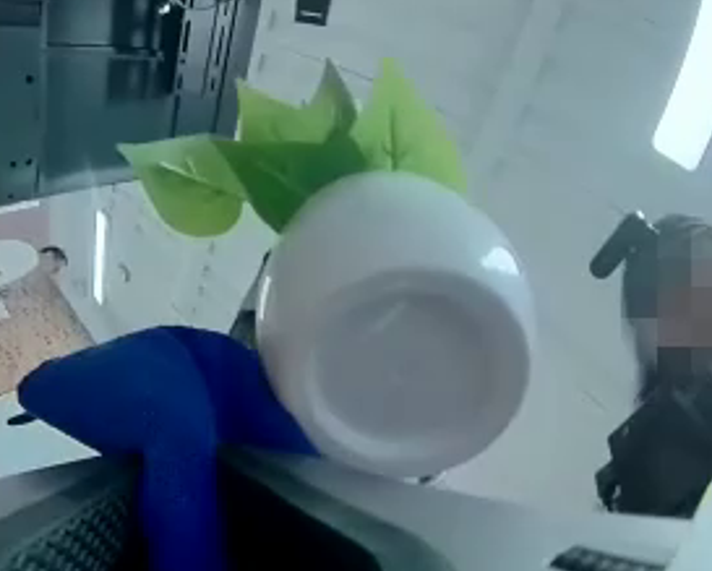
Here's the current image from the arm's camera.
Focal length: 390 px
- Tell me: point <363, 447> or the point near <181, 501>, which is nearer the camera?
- the point near <181, 501>
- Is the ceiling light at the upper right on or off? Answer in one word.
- On
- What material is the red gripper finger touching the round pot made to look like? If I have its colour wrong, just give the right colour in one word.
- Blue
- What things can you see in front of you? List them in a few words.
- Potted plant, blue gripper, person, lights
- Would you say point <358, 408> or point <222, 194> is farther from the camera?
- point <222, 194>
